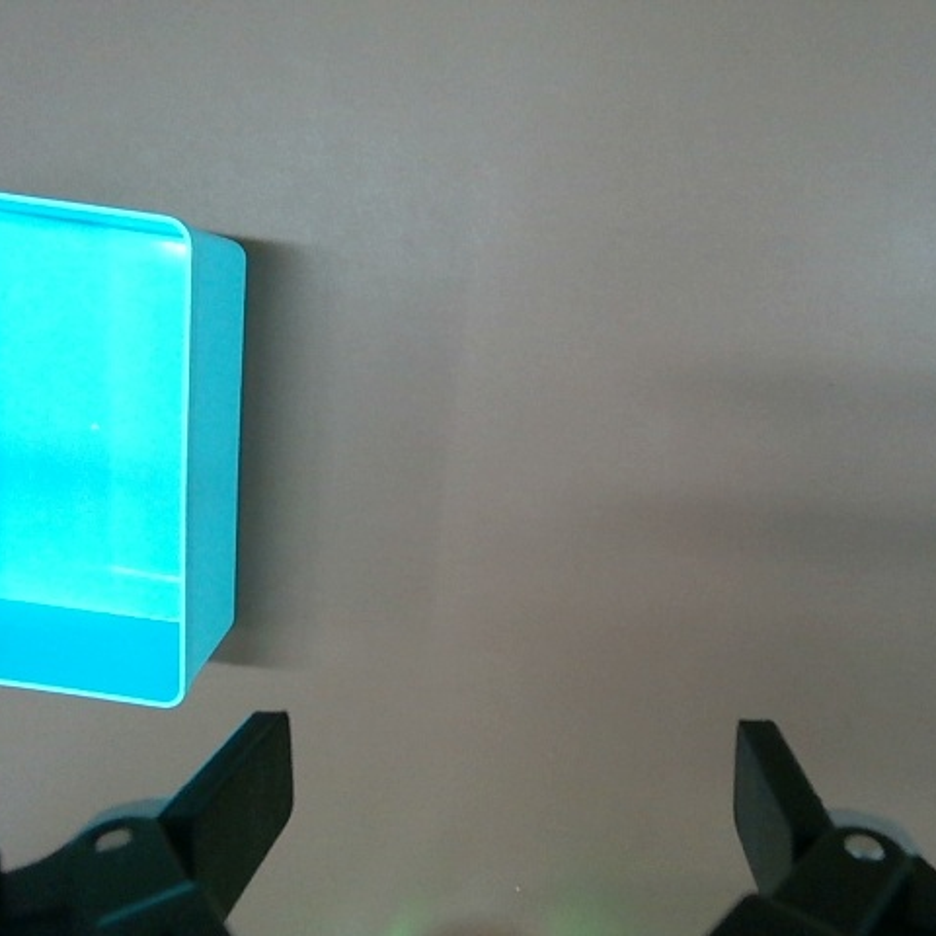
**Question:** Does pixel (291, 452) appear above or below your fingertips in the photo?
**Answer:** above

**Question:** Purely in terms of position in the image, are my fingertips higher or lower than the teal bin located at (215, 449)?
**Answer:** lower

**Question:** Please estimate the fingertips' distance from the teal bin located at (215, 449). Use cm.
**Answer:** 42.9 cm

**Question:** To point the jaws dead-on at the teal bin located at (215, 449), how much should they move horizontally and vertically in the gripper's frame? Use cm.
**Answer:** 22.9 cm left; 4.9 cm up

